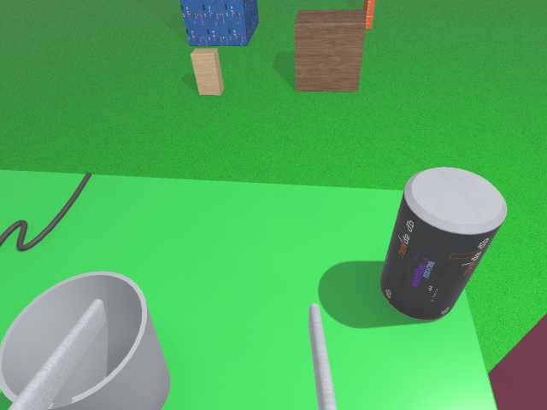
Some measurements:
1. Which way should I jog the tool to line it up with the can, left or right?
Right
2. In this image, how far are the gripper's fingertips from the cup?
20 centimeters
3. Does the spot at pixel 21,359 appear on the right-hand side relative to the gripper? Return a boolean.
False
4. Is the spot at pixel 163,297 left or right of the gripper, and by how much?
8 centimeters to the left
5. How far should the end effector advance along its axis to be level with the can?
10 centimeters
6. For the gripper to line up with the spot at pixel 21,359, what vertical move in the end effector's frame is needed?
8 centimeters down
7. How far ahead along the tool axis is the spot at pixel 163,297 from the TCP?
17 centimeters
